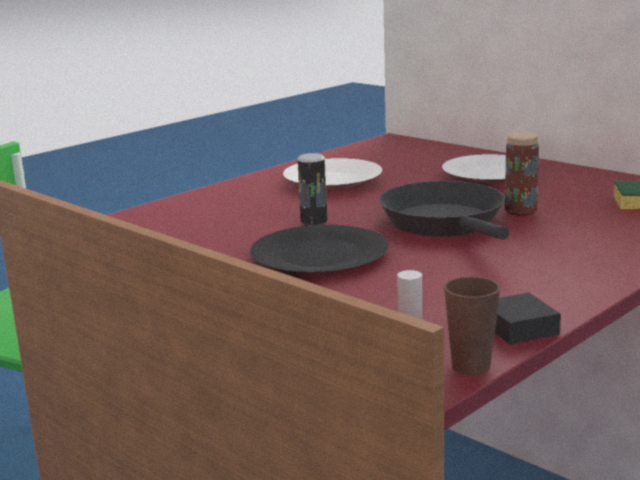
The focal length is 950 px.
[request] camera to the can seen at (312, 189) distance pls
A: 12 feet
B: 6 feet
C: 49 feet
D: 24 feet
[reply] B
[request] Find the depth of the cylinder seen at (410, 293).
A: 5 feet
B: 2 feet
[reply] A
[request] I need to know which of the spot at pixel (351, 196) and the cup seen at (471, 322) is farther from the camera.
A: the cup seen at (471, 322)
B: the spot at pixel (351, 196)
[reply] B
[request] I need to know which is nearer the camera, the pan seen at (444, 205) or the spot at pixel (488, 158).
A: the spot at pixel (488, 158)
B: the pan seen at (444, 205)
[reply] B
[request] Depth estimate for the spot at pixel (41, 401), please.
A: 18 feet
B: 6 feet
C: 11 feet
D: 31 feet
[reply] B
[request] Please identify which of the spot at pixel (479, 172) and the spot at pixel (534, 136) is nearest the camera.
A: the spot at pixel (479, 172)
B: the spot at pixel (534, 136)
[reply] B
